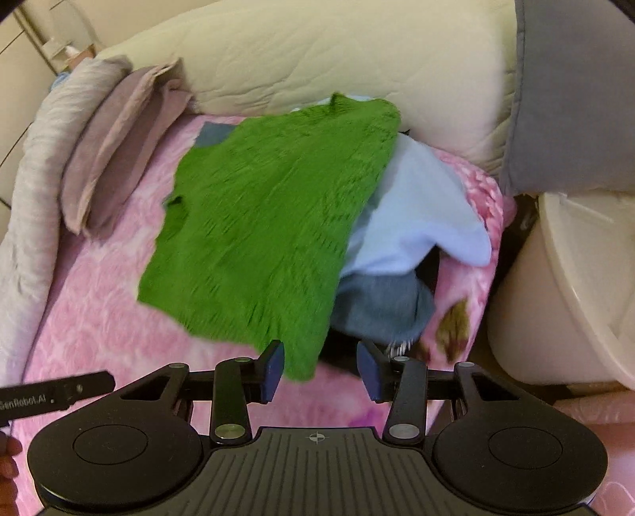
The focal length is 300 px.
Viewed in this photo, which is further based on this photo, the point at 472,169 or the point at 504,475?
the point at 472,169

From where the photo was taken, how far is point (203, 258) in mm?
324

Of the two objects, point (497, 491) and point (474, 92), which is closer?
point (497, 491)

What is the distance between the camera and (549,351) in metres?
0.423

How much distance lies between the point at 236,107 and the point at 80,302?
1.907 ft

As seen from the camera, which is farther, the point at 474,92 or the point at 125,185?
the point at 125,185

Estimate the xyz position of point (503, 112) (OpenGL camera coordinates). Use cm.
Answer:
(27.8, 23.6, -32.8)

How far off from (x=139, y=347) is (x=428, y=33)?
675 mm

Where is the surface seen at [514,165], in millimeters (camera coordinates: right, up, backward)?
(288, 154, -339)

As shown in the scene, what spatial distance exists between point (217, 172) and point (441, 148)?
1.143 feet

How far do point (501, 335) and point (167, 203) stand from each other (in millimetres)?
823

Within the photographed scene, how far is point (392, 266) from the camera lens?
0.828 ft

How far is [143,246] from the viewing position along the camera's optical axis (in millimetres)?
528

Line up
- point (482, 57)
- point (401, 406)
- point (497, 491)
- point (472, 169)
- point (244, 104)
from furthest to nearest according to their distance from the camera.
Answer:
1. point (244, 104)
2. point (472, 169)
3. point (482, 57)
4. point (401, 406)
5. point (497, 491)

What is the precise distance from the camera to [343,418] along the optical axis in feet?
1.067

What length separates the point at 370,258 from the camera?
251 mm

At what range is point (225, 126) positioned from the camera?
56.2 centimetres

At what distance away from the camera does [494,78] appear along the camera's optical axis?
29.2cm

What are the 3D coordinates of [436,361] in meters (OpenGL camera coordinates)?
(0.145, -0.109, -0.326)

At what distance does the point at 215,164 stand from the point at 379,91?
0.275 m

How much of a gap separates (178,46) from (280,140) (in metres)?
0.470

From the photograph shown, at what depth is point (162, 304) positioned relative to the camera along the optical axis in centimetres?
44.7

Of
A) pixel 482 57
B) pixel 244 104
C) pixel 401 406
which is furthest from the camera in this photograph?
pixel 244 104
